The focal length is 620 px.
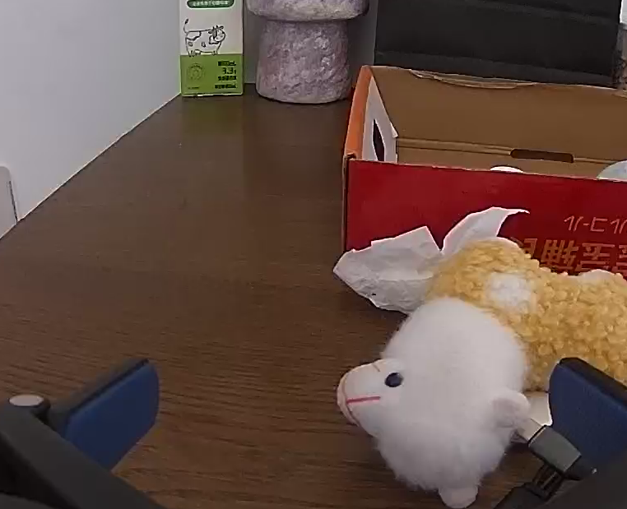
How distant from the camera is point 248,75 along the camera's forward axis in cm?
70.0

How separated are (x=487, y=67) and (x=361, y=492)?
19.72 inches

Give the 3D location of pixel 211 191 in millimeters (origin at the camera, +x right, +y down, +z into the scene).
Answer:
(-76, -46, 448)

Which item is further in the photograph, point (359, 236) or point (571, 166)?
point (571, 166)

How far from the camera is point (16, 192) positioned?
90.8cm

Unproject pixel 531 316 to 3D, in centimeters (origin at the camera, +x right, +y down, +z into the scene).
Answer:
(8.4, 2.5, 22.6)

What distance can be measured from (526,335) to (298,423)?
97 mm

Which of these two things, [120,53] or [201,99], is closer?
[201,99]

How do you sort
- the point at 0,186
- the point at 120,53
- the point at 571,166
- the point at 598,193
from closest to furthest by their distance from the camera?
the point at 598,193 < the point at 571,166 < the point at 120,53 < the point at 0,186

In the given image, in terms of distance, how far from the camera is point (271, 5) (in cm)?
59.4

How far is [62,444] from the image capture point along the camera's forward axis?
0.082m

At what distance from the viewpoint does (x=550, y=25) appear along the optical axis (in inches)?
22.08

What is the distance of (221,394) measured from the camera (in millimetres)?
259

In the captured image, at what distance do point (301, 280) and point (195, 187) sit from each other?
152mm

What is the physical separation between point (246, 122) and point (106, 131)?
0.334 meters

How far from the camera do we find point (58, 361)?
0.274m

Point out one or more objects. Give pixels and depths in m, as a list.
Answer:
- crumpled tissue (391, 266): 0.289 m
- red cardboard box (589, 229): 0.305 m

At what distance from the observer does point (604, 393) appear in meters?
0.108
